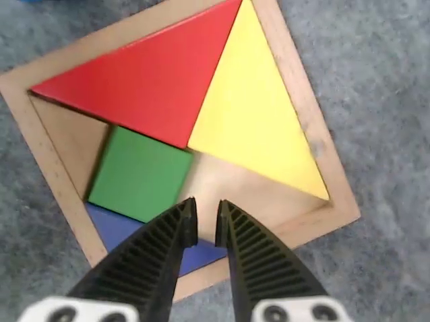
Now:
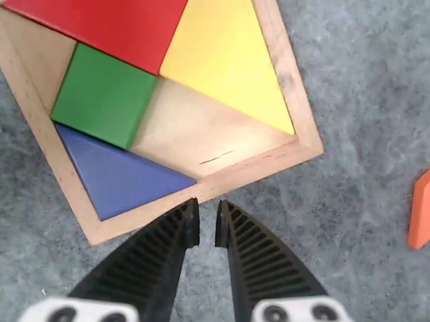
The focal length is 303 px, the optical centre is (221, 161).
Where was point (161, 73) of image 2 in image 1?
[189, 146]
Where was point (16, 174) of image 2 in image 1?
[44, 249]
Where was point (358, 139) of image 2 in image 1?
[393, 199]
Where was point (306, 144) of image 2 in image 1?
[341, 209]
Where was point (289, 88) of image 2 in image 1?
[321, 153]
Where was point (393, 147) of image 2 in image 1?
out of view
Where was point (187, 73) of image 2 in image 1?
[215, 144]
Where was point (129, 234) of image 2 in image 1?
hidden
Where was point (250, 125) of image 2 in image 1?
[280, 190]
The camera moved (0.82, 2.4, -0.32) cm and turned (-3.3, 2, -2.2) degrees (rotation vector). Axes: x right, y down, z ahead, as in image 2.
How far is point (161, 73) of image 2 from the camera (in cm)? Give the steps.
Match in image 1: (189, 146)
Lens distortion: small
Corrected for the turn = (189, 146) rotated by (3.3, -2, 2.2) degrees = (179, 127)
Shift in y = 127 − 73 = 54 px
Pixels from centre = 127 − 161 = -34 px
Depth = (focal length × move down − pixels from centre × move ahead) / shift = (303 × 2.4 − (-34) × (-0.32)) / 54 = (727.2 − 10.88) / 54 = 716.32 / 54 = 13.3 cm
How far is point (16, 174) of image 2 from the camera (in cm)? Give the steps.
Match in image 1: (44, 249)
Lens distortion: small
Corrected for the turn = (44, 249) rotated by (3.3, -2, 2.2) degrees = (29, 225)
Shift in y = 225 − 174 = 51 px
Pixels from centre = 225 − 161 = 64 px
Depth = (focal length × move down − pixels from centre × move ahead) / shift = (303 × 2.4 − 64 × (-0.32)) / 51 = (727.2 − (-20.48)) / 51 = 747.68 / 51 = 14.7 cm
